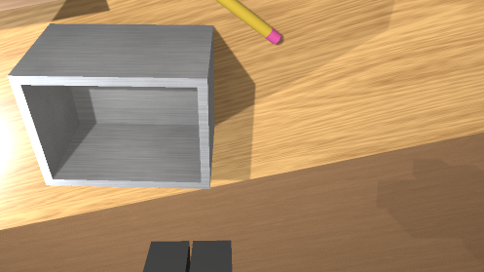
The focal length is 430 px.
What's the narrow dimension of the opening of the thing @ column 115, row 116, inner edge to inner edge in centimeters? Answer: 7.8
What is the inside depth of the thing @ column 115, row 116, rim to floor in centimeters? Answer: 6.9
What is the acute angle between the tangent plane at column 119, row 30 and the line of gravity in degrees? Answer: 0
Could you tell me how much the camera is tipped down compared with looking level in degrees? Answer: 52
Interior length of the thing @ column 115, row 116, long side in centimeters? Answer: 10.7
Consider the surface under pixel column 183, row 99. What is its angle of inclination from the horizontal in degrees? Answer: 0
